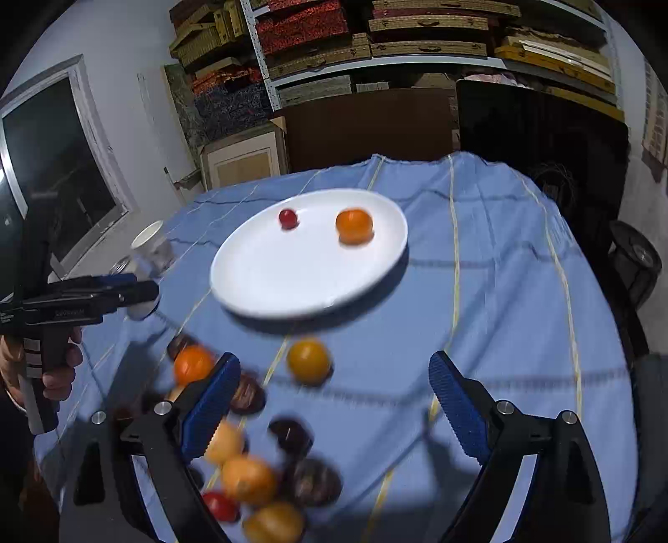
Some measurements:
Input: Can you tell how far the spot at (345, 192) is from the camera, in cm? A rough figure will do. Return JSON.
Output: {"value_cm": 38}
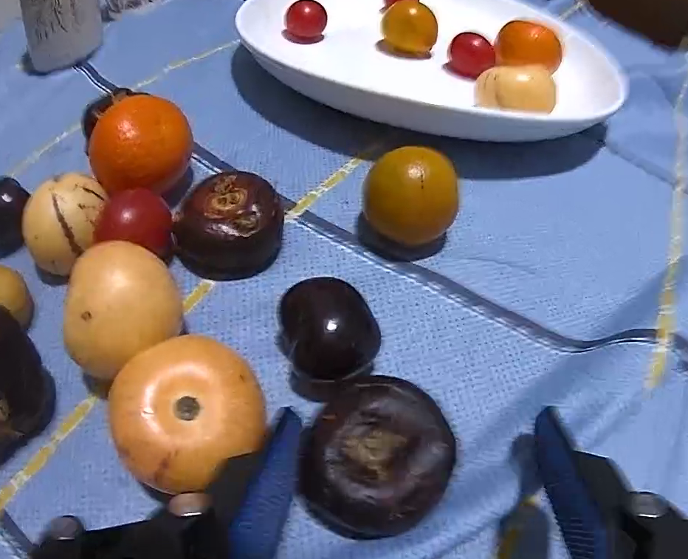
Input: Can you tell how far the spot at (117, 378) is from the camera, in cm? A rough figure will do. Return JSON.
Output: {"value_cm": 11}
